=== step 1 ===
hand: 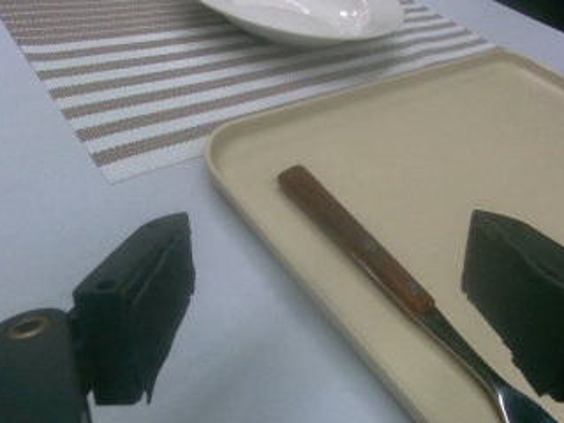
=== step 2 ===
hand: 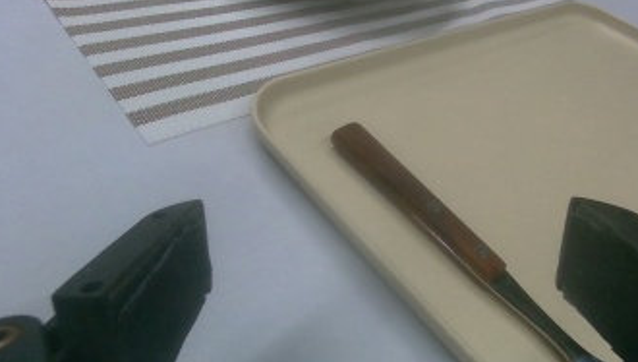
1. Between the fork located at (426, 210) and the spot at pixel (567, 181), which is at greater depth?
the spot at pixel (567, 181)
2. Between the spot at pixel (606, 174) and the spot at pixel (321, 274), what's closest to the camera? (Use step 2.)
the spot at pixel (321, 274)
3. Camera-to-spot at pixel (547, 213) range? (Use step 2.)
0.203 m
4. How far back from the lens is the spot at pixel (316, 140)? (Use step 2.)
0.216 m
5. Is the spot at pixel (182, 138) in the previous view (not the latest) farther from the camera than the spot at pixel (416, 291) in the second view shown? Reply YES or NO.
YES
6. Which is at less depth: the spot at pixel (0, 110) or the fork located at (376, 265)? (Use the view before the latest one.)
the fork located at (376, 265)
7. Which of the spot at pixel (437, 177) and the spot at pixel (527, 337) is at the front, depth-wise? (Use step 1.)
the spot at pixel (527, 337)
